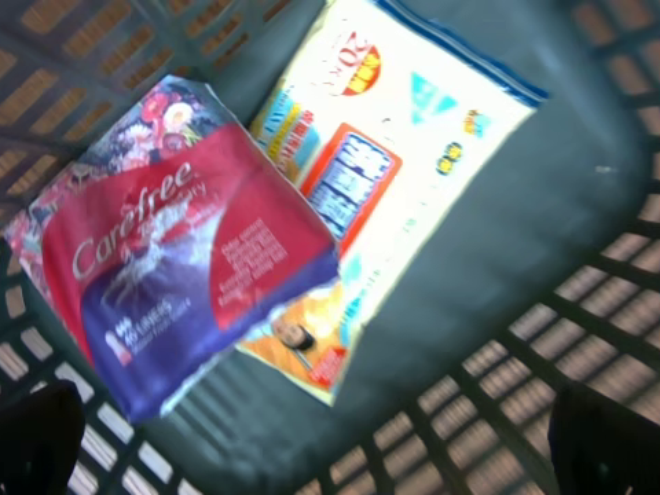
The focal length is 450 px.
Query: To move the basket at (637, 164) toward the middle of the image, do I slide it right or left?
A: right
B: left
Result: B
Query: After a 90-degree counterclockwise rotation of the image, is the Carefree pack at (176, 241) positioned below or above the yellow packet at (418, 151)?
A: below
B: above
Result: A
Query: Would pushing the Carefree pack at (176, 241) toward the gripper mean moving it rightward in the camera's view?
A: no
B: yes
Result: B
